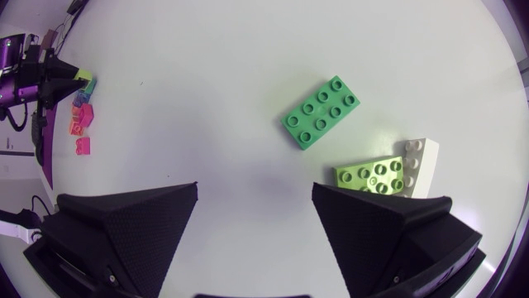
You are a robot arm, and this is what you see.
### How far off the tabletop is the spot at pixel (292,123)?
It's 1.9 centimetres up.

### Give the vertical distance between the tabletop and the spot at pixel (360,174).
Its height is 2.2 centimetres.

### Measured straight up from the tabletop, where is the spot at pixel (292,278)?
It's 0.0 centimetres up.

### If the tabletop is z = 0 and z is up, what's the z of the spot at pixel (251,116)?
Its height is 0.0 centimetres.

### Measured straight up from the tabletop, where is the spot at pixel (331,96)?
Its height is 1.8 centimetres.

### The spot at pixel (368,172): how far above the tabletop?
Its height is 2.0 centimetres.

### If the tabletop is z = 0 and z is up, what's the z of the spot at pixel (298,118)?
Its height is 2.2 centimetres.

